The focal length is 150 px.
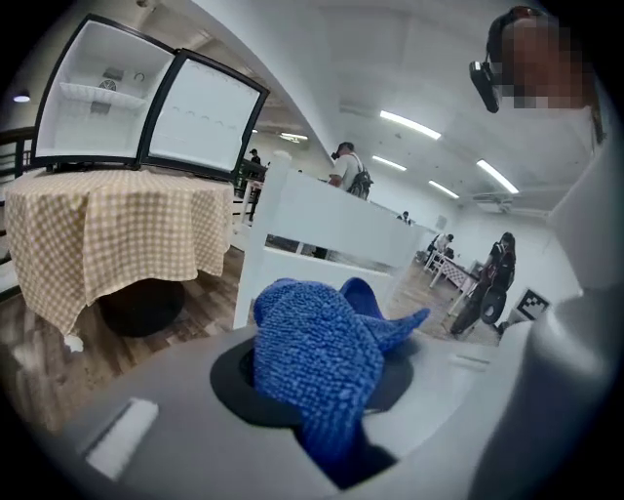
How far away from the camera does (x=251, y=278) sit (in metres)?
0.234

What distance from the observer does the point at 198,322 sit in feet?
2.222

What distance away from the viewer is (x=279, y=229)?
0.715ft

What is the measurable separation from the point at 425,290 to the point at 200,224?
136.43 inches

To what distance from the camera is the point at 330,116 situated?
114.57 inches

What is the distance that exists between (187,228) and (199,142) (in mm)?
358

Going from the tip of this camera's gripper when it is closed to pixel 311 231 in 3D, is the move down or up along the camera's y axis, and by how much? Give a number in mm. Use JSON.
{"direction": "up", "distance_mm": 78}

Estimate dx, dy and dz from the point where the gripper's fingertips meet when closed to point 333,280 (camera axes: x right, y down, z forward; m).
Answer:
(0.043, 0.012, 0.173)

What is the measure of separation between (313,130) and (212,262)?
343.9 centimetres

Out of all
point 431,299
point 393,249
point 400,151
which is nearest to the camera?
point 393,249

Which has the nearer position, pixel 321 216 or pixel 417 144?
pixel 321 216

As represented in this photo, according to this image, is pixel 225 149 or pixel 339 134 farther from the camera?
pixel 339 134

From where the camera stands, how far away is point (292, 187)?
0.198 m

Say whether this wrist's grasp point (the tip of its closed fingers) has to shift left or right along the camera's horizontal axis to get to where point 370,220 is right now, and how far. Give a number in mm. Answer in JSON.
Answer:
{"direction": "right", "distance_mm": 103}

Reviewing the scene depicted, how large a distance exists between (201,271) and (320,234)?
1.221 meters

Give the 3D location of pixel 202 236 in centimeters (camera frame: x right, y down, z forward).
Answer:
(-36.2, -3.7, 44.0)

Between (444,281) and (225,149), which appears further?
(444,281)

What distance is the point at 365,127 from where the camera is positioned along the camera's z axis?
11.699ft

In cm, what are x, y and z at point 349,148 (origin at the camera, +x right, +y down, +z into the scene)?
(48.6, -116.1, 150.9)

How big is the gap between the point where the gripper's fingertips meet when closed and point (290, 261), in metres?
0.141

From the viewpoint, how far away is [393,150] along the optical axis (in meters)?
4.078

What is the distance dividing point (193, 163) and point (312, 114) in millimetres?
3059

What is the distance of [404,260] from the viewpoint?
315 millimetres

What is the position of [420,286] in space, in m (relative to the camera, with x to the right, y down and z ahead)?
(2.279, 0.794, 2.506)

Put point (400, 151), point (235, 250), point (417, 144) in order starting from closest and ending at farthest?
point (235, 250) → point (417, 144) → point (400, 151)

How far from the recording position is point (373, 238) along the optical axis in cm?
26.9

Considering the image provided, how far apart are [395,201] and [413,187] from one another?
37.10 inches
